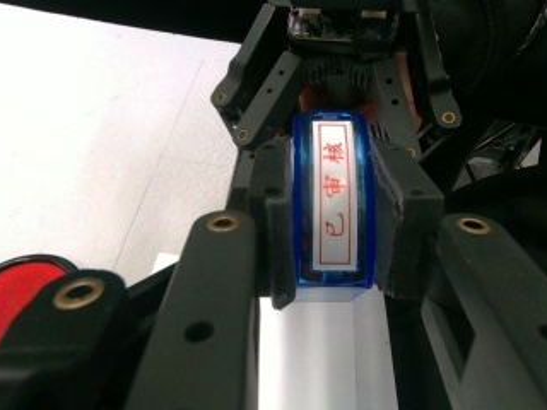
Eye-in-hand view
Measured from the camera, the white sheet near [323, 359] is 0.239 m away.
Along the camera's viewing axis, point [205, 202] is 0.319 m out.
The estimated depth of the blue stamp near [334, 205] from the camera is 0.105 m.
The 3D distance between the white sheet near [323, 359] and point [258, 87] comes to 0.173 m.
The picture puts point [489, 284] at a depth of 0.060 m.
